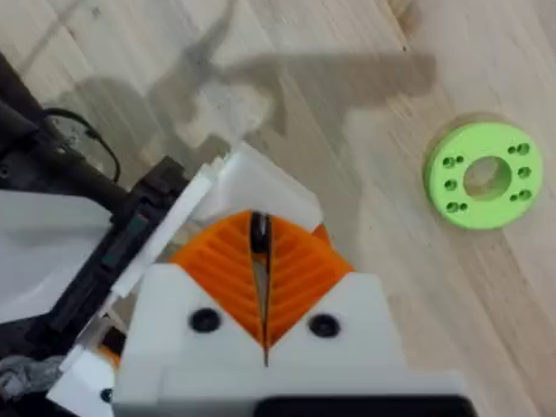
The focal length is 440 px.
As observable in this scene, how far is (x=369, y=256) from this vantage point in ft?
1.321

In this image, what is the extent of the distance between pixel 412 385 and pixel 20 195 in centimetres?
14.9

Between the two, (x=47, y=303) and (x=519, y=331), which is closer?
(x=47, y=303)

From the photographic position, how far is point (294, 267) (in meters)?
0.160

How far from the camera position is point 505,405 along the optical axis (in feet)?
1.464

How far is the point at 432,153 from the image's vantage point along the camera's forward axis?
36.9 cm

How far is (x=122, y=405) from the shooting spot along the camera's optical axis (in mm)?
102

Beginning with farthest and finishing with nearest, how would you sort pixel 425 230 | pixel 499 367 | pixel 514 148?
pixel 499 367 > pixel 425 230 > pixel 514 148

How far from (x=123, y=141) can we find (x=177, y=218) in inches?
8.51

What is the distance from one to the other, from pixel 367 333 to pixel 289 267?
4.4 cm

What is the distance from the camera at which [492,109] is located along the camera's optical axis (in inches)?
14.35

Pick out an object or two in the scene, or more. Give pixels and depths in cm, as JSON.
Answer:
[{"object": "holder", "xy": [264, 187], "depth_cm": 20.8}]

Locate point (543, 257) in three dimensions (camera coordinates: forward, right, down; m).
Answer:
(0.401, 0.237, 0.044)

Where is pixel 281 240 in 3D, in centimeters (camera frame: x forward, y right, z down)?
(17.4, 0.1, 1.3)

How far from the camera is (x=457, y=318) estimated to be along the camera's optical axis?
419 mm

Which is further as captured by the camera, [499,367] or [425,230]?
[499,367]

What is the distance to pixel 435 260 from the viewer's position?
403 millimetres

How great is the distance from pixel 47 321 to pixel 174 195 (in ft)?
0.281
